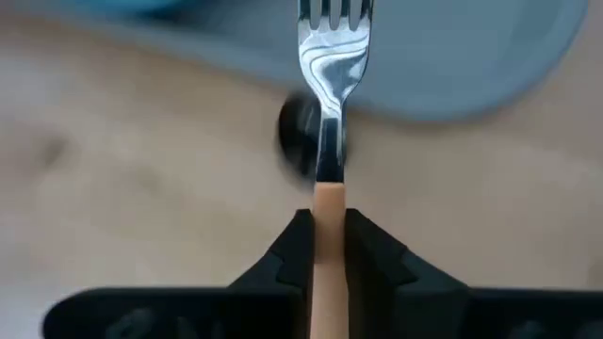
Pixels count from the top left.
**At what distance from the camera does the spot at <326, 14> appear? Round it.**
10 centimetres

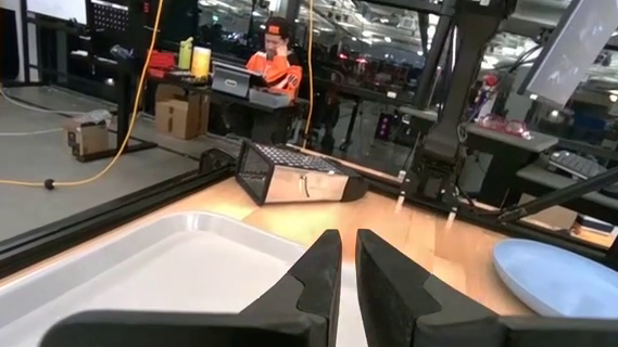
**At what distance from the camera does the spot at <390, 334> appear? Round it.**
7 centimetres

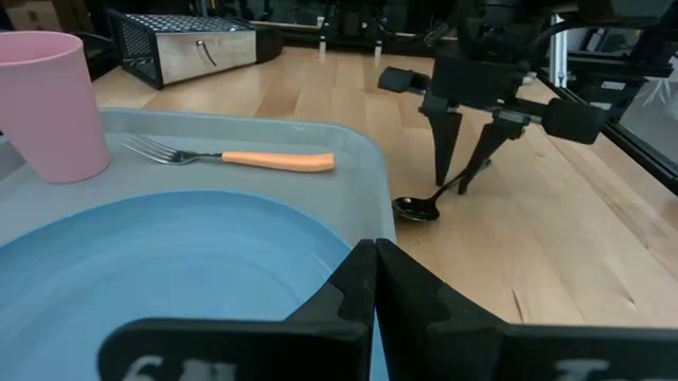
**At what distance from the camera does the spot at <379, 219> appear? Round it.**
28 centimetres

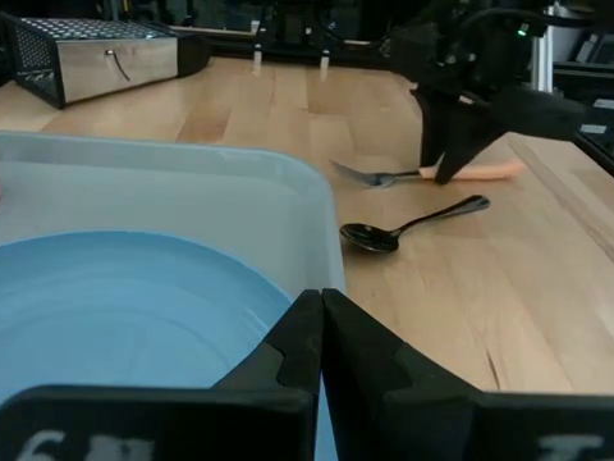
**At what distance from the camera does the spot at <402, 156> appear? Round it.**
45 centimetres

